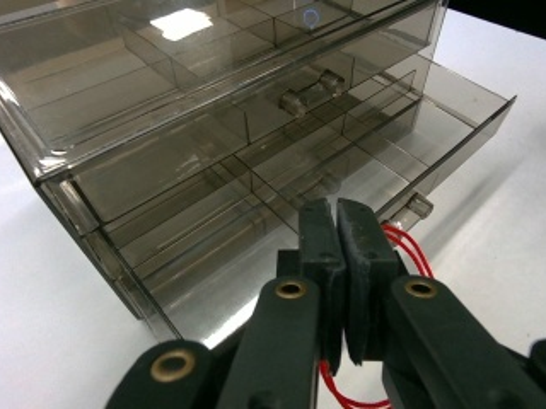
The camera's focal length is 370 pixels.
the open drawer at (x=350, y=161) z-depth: 27.3 cm.
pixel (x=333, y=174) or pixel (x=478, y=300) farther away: Pixel (x=333, y=174).
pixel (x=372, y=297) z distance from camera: 7.6 cm.
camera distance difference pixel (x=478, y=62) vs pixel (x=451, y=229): 13.3 cm.
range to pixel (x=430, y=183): 19.1 cm.
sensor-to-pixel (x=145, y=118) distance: 14.1 cm.
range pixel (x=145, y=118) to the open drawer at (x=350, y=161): 16.9 cm.
